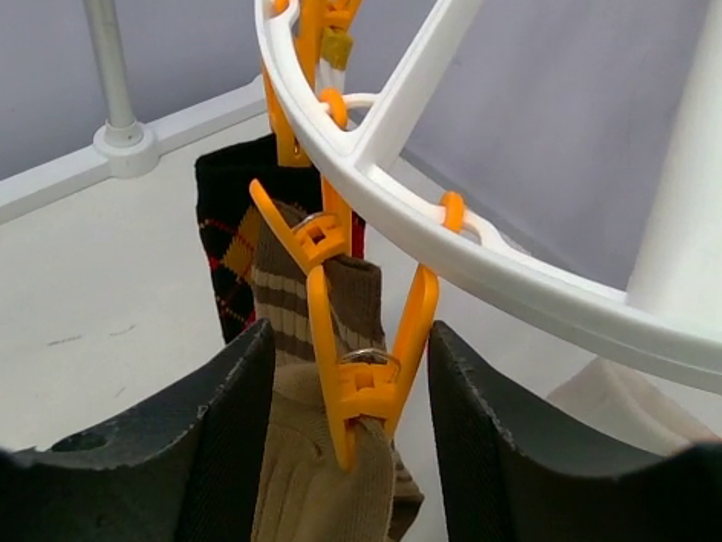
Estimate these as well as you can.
further back: point (65, 296) or point (172, 115) - Point (172, 115)
point (66, 146) vs point (637, 60) closest - Point (637, 60)
Euclidean distance point (637, 60) to point (248, 241) - 0.33 m
measured depth of point (248, 241) - 0.25 m
point (705, 270) camera depth - 0.10 m
camera depth of point (97, 189) - 0.55 m
